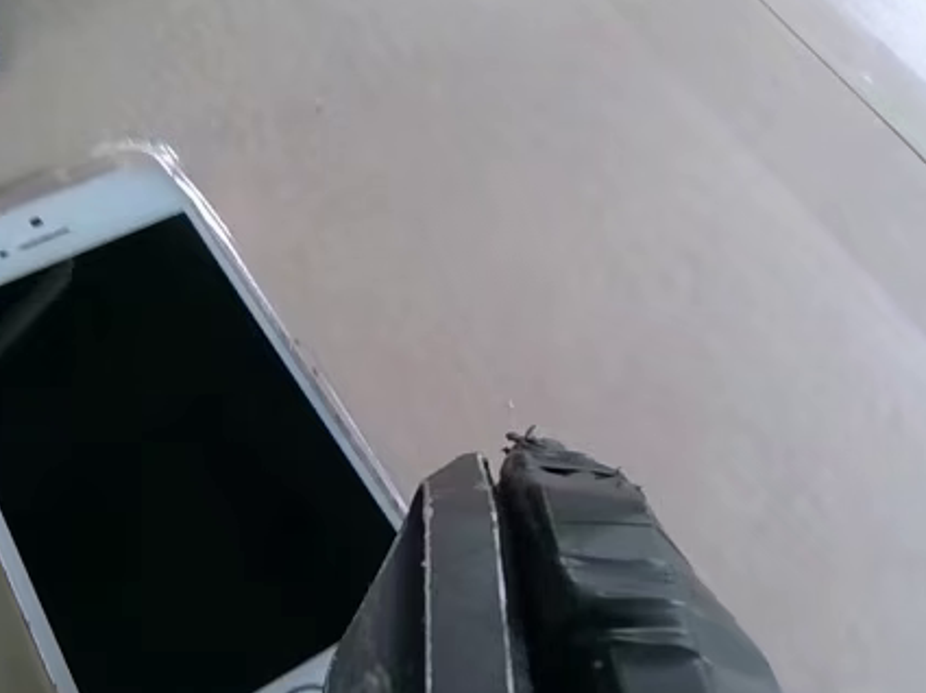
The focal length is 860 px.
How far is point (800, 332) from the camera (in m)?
0.181
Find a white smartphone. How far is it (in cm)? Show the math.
Position in the image: (190, 515)
Edges: (4, 570), (347, 420)
Apparent span = sqrt((347 - 4)^2 + (570 - 420)^2) = 374 px
Real span: about 6.3 cm
Distance = focal length * real span / apparent span = 860 * 6.3 / 374 = 14.5 cm
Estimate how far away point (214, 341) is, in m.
0.163
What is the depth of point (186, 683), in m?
0.134
